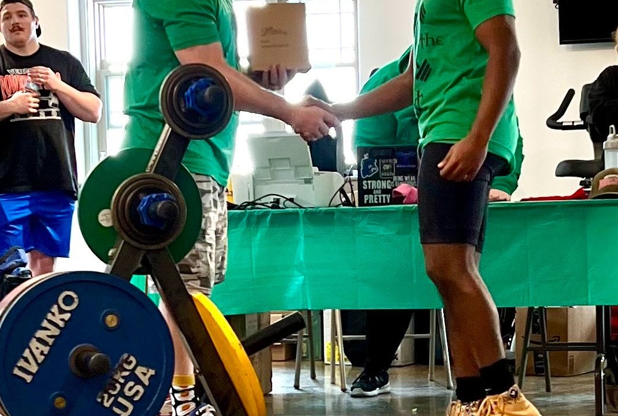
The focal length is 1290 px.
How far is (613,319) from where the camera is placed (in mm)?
4469

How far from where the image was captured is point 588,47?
761cm

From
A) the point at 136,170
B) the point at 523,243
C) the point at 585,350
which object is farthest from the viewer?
the point at 585,350

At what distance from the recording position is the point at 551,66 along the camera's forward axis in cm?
764

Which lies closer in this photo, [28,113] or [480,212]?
[480,212]

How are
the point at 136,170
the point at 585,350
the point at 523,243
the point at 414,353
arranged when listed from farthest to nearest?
the point at 414,353, the point at 585,350, the point at 523,243, the point at 136,170

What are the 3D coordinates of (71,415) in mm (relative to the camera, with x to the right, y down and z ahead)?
(-494, 431, 2712)

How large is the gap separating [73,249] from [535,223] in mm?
4638

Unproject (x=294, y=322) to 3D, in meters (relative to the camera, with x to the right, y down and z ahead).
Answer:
(-0.03, 0.27, 3.08)

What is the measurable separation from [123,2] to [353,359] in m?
3.39

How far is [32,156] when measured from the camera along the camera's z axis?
5230 millimetres

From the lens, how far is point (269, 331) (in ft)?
10.1

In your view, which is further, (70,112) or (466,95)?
(70,112)

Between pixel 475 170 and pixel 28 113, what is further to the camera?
pixel 28 113

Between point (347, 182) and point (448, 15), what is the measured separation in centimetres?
152

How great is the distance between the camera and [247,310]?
4380 millimetres

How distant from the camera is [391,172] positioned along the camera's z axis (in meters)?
4.39

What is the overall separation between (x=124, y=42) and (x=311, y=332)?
365 cm

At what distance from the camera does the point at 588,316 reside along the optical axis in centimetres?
588

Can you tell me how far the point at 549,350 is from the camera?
482 cm

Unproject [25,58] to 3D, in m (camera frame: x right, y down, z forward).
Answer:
(-1.18, -0.62, 5.36)

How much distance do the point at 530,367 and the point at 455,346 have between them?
277 cm

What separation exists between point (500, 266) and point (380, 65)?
3973 millimetres
